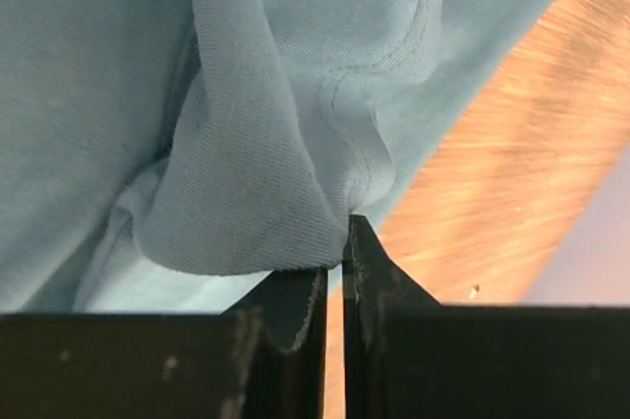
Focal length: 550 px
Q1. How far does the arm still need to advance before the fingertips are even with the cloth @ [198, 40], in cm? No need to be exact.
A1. 2 centimeters or so.

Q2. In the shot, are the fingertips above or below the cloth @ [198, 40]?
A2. In the shot, the fingertips are below the cloth @ [198, 40].

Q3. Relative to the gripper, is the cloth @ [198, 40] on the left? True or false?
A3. True

